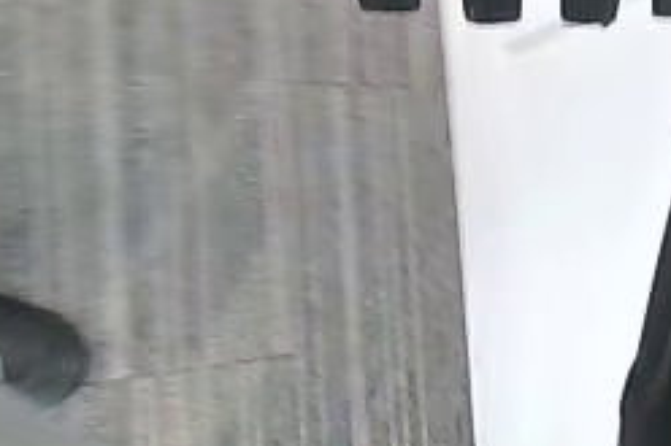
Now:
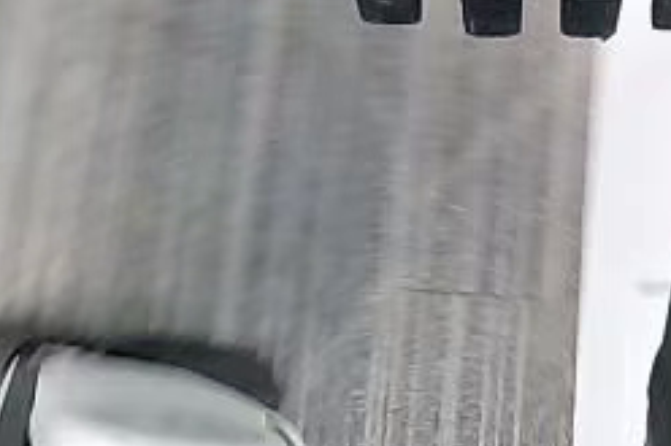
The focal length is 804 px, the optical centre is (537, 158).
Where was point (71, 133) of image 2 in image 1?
out of view
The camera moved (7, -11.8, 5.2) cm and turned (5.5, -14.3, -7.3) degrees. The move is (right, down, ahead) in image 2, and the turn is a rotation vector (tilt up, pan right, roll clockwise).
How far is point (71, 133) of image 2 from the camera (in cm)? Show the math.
In image 1: out of view, so can't triangulate
Depth ≈ 55.7 cm
